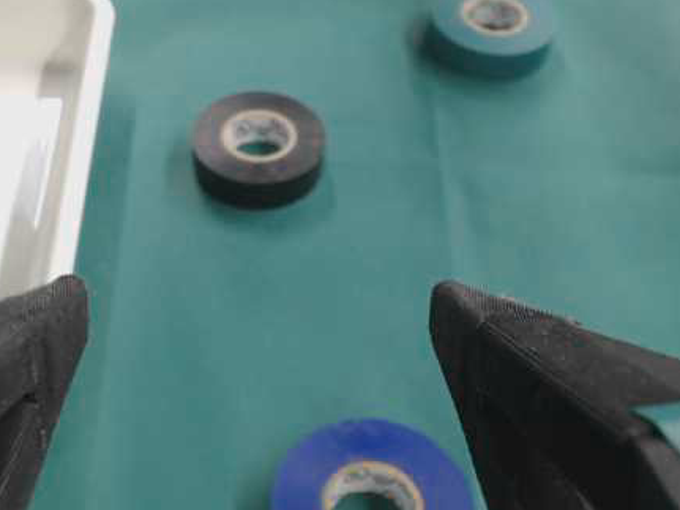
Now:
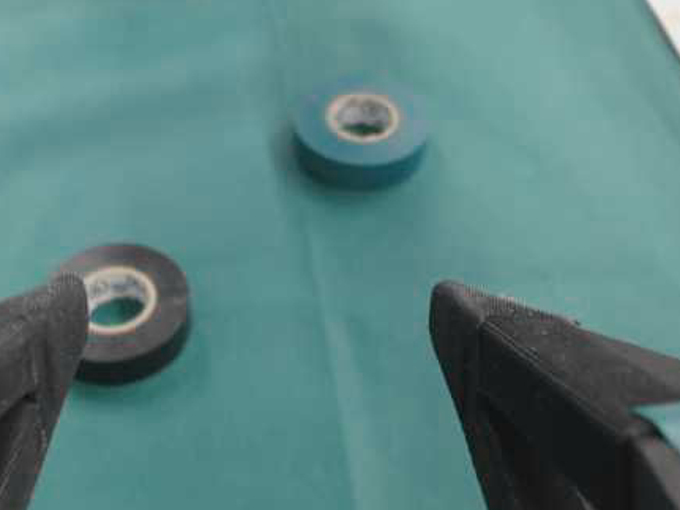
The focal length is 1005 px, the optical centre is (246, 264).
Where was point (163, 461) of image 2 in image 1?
[291, 274]
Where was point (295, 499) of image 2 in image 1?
[405, 318]
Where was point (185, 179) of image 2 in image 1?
[326, 50]
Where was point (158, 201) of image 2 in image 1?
[300, 66]
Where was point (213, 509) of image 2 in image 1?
[332, 317]
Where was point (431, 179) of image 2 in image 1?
[551, 75]
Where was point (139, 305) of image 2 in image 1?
[280, 143]
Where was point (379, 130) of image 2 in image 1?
[508, 26]
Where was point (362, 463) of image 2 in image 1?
hidden
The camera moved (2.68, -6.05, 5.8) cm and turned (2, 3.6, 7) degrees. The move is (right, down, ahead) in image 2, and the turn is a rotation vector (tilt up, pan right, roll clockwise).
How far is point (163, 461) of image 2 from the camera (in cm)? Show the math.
In image 1: (291, 274)
Lens distortion: small
With the camera's turn undone = (291, 274) rotated by (-2, -3.6, -7) degrees = (231, 307)
Disparity in y = 307 − 461 = -154 px
Pixels from centre = 307 − 264 = 43 px
Depth = (focal length × move down − pixels from centre × move ahead) ÷ disparity = (1005 × (-6.05) − 43 × 5.8) ÷ (-154) = (-6080.25 − 249.4) ÷ (-154) = -6329.65 ÷ (-154) = 41.1 cm
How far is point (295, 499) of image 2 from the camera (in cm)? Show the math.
In image 1: (405, 318)
Lens distortion: small
With the camera's turn undone = (405, 318) rotated by (-2, -3.6, -7) degrees = (349, 337)
Disparity in y = 337 − 499 = -162 px
Pixels from centre = 337 − 264 = 73 px
Depth = (focal length × move down − pixels from centre × move ahead) ÷ disparity = (1005 × (-6.05) − 73 × 5.8) ÷ (-162) = (-6080.25 − 423.4) ÷ (-162) = -6503.65 ÷ (-162) = 40.1 cm
